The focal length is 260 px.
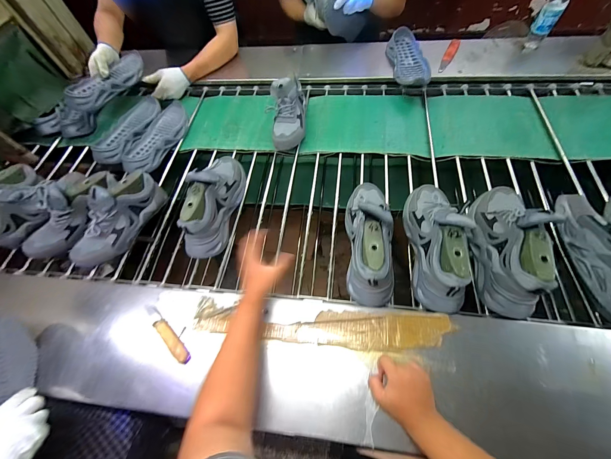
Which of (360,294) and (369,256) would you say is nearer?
(369,256)

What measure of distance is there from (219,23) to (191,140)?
54.5cm

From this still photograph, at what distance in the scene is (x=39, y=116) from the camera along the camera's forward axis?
3.465 ft

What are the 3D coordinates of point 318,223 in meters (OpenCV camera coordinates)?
(0.055, -0.027, 1.103)

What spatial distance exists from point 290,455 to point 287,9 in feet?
6.452

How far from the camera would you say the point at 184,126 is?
952 millimetres

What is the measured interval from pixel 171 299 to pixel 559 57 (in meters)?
1.577

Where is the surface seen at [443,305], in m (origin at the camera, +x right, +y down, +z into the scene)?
(0.291, 0.162, 0.543)

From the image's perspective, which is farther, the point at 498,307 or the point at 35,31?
the point at 35,31

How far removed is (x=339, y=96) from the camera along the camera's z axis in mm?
1000

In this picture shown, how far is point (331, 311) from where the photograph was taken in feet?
1.834

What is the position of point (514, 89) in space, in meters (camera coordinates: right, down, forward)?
(0.758, -0.507, 0.930)

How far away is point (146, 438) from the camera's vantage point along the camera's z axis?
679 mm

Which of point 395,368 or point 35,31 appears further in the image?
point 35,31

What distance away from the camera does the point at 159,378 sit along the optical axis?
53.5cm

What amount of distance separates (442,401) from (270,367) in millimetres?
330

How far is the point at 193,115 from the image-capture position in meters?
0.997

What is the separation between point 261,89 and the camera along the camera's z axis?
1.057 metres

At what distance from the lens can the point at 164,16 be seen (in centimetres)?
120.1

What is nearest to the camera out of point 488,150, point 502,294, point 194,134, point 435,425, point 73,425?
point 435,425

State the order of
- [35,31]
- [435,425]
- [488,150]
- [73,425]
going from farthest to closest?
[35,31], [488,150], [73,425], [435,425]

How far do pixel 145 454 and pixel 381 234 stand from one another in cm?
83.6

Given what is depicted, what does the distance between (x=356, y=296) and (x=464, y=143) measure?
0.629 meters
